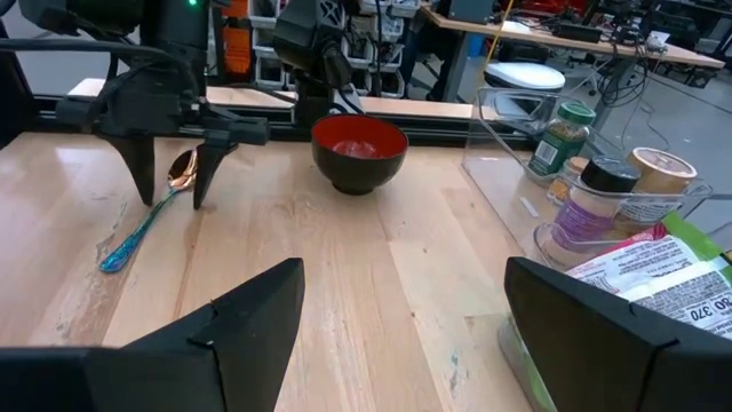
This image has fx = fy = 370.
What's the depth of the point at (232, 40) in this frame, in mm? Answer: Approx. 2276 millimeters.
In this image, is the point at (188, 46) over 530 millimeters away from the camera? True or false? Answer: False.
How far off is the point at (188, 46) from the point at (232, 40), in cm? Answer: Approx. 225.5 centimeters.
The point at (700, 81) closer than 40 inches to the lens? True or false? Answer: False.
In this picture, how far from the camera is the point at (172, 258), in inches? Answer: Approx. 13.0 inches.
